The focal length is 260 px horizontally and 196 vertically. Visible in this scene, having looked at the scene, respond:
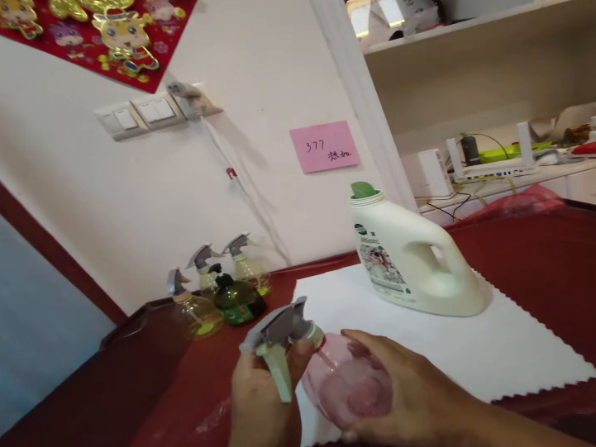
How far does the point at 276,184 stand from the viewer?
64.0 centimetres

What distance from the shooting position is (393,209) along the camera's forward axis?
37.1 cm

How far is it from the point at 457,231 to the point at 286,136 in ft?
1.718

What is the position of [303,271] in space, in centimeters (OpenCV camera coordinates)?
(1.9, 16.5, 71.0)

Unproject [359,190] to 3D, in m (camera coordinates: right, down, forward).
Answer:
(0.096, -0.068, 0.393)

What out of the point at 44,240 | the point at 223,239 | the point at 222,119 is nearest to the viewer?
the point at 222,119

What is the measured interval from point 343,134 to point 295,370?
1.823 ft

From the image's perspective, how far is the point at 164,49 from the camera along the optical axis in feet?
1.735

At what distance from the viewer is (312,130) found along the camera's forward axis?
0.576 metres

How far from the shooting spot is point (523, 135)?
56.6 centimetres

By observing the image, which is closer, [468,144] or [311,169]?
[311,169]

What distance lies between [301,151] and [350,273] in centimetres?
39.5

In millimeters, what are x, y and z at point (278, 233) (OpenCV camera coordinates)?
(-47, 31, 702)

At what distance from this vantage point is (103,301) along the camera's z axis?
2.914 ft

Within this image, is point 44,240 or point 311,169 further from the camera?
point 44,240

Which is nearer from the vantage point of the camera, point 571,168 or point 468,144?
point 571,168

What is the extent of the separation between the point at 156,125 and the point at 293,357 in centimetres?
64.9

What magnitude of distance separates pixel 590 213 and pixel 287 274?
2.511ft

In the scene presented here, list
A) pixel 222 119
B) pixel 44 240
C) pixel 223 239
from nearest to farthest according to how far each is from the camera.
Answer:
pixel 222 119
pixel 223 239
pixel 44 240

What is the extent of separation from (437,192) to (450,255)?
398 millimetres

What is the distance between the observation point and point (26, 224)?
31.00 inches

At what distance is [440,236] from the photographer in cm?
34.4

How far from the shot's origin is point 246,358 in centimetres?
26.9
